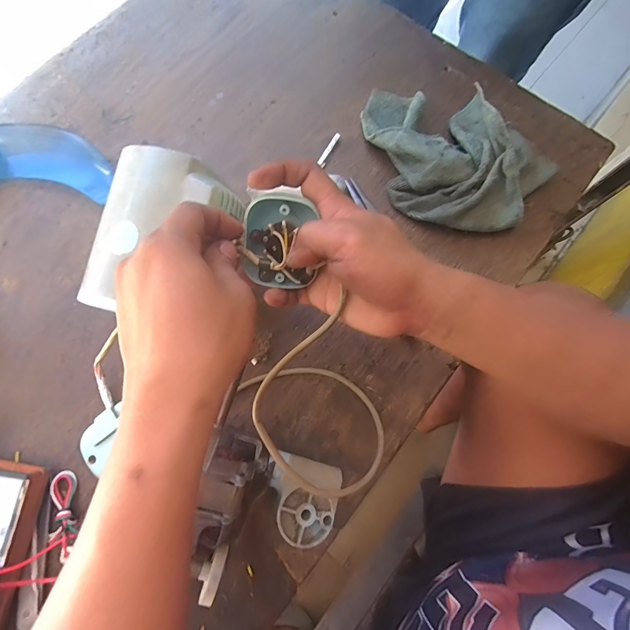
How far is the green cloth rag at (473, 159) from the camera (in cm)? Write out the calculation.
Endpoints: (361, 113), (556, 171)
Actual span ≈ 23.4 cm
Span in pixels = √((556 − 361)² + (171 − 113)²) = 203 px
Focal length ≈ 350 px
Distance from the camera = focal length × actual span ÷ span in pixels = 350 × 23.4 ÷ 203 = 40.3 cm
